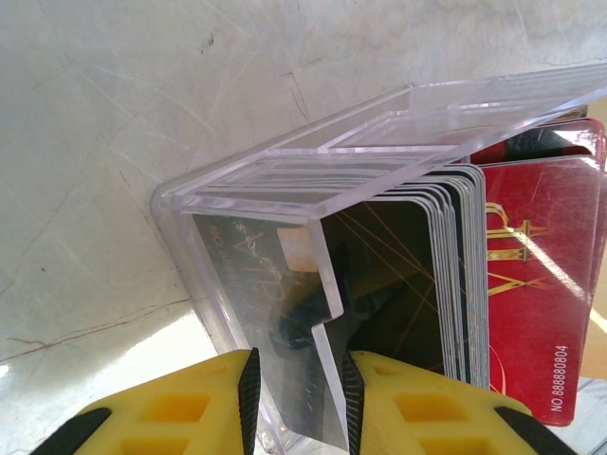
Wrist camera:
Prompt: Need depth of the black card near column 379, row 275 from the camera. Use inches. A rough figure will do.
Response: Around 3 inches.

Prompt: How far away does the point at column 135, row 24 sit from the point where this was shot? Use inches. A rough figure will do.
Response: Around 3 inches.

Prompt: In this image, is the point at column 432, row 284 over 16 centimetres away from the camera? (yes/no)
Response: No.

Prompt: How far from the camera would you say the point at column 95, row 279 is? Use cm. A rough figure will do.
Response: Around 9 centimetres.

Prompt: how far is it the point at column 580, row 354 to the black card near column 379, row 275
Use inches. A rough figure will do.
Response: Around 3 inches.

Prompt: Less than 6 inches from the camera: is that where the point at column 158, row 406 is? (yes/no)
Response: Yes.

